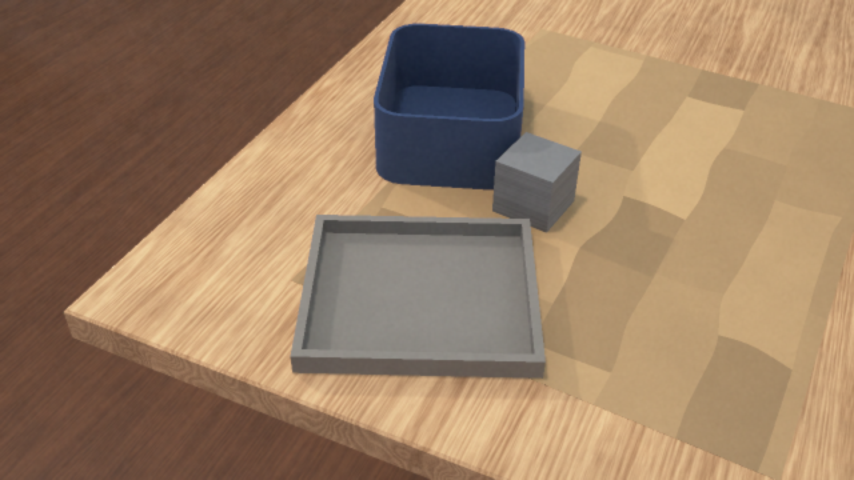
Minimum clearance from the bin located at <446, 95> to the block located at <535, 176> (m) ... 0.005
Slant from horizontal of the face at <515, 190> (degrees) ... 90
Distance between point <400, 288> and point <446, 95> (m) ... 0.269
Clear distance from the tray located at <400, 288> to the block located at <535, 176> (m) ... 0.010
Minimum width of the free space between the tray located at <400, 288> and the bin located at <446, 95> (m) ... 0.057
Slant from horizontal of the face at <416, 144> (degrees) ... 90
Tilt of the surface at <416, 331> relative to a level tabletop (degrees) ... 0
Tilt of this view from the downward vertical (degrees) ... 50
